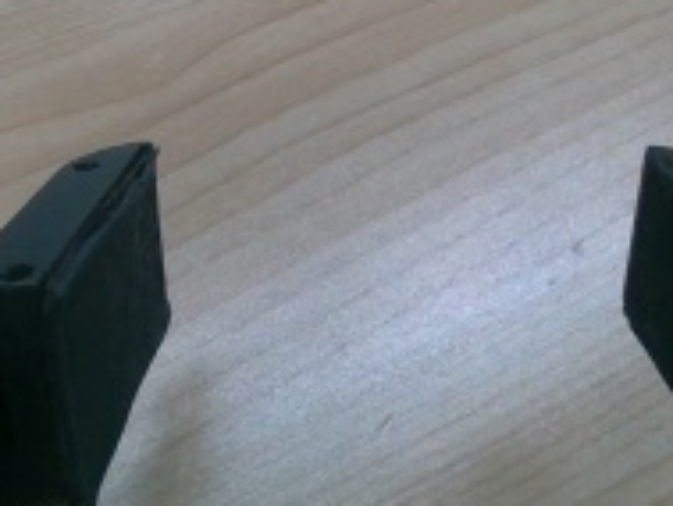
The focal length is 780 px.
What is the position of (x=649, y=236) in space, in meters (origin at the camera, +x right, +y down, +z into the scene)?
(0.041, -0.002, 0.100)

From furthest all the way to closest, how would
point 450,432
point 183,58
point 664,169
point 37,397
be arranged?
point 183,58, point 450,432, point 664,169, point 37,397

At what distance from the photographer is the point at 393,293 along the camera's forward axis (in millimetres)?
138

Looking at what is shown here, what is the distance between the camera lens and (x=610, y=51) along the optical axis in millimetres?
169

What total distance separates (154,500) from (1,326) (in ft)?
0.18

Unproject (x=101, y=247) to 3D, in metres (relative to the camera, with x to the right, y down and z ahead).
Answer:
(-0.025, -0.001, 0.083)

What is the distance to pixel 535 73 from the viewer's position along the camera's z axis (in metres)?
0.16

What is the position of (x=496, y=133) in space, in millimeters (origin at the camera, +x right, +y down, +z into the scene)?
(33, -24, 156)

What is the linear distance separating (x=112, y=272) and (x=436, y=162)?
0.08m

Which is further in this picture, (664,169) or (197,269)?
(197,269)

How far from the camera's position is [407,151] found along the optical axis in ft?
0.50

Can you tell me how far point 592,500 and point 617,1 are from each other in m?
0.11

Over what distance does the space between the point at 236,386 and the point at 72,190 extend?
0.05 metres

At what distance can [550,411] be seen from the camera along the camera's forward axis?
0.13m

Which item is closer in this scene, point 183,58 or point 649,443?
point 649,443

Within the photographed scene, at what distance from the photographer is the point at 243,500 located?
120 millimetres

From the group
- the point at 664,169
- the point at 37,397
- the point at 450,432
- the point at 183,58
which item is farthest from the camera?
the point at 183,58

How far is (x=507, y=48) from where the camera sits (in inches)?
6.60

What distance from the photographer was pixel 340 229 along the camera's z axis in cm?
14.3

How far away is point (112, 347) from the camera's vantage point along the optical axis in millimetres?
87

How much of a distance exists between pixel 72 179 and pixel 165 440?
5.0 cm

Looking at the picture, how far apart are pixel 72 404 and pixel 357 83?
0.335ft

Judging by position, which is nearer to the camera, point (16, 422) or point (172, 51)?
point (16, 422)
